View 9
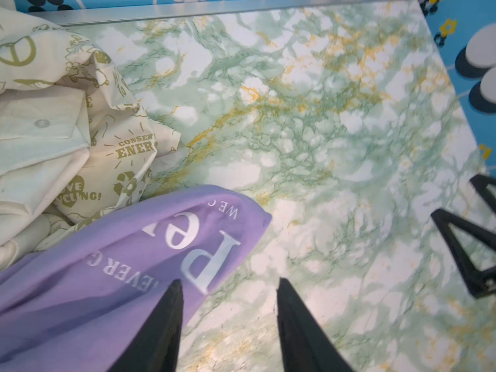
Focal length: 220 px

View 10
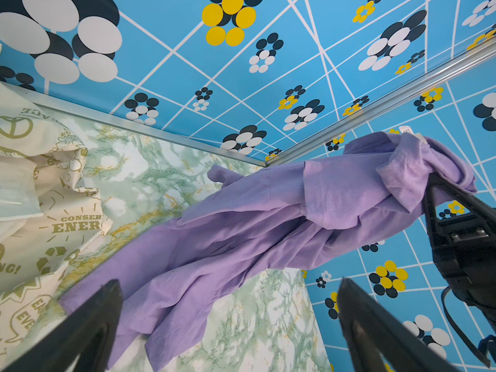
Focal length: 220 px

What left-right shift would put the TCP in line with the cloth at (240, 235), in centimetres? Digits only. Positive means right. 2.0
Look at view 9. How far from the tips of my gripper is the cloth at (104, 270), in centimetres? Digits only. 15.6
